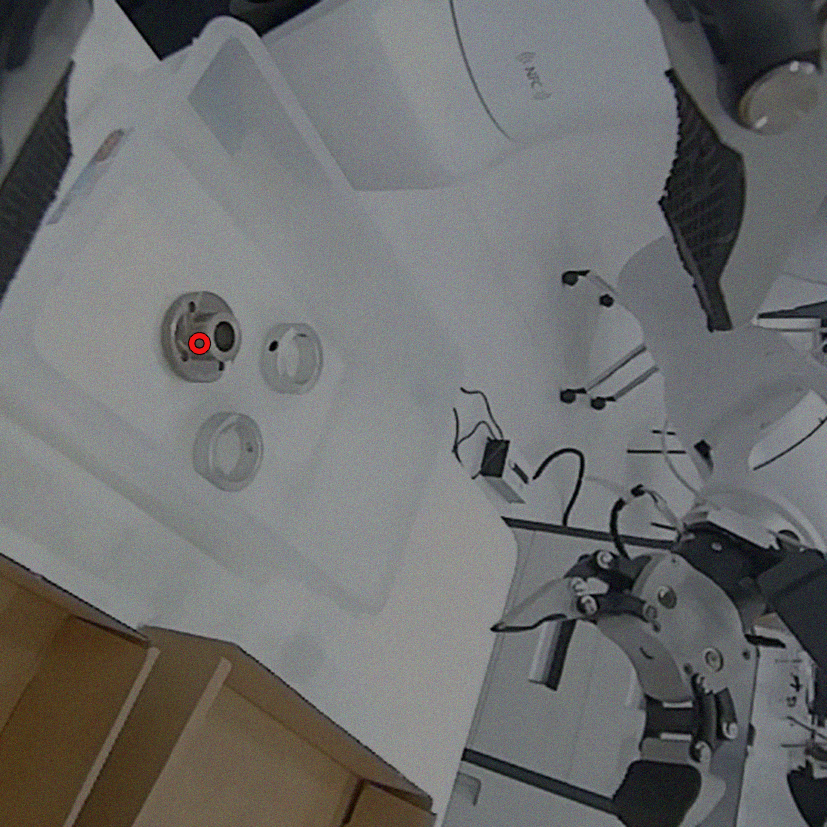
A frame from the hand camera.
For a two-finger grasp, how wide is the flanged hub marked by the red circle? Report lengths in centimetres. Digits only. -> 4.7
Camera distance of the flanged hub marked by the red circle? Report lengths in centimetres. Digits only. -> 43.1
